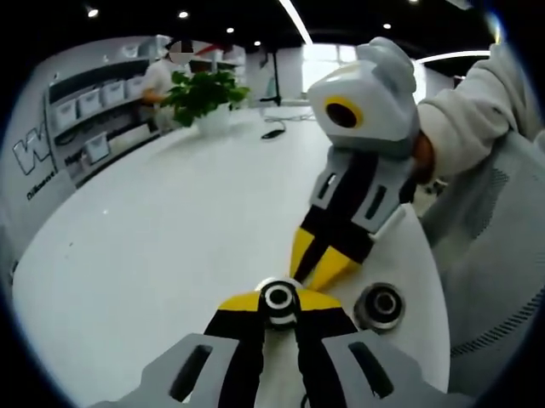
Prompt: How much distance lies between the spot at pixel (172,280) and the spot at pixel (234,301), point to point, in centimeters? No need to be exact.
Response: 11 centimeters

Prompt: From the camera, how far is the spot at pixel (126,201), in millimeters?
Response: 290 millimeters

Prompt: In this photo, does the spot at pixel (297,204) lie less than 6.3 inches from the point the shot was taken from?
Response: no

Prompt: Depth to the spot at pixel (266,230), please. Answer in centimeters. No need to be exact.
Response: 21 centimeters

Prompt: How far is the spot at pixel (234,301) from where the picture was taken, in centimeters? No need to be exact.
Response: 9 centimeters

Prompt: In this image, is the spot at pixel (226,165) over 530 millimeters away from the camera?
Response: no

